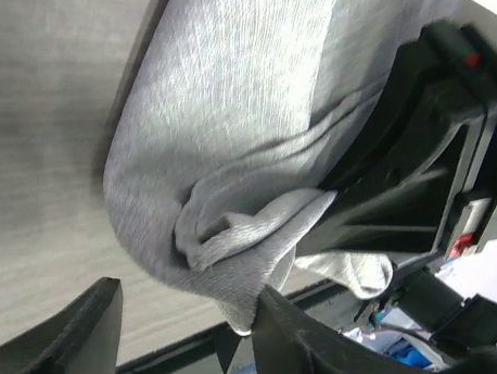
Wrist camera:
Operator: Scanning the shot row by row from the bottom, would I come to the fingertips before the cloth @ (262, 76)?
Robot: Yes.
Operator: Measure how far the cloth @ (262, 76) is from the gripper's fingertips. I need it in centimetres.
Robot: 8.7 centimetres.
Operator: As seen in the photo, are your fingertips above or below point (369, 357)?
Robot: Above.
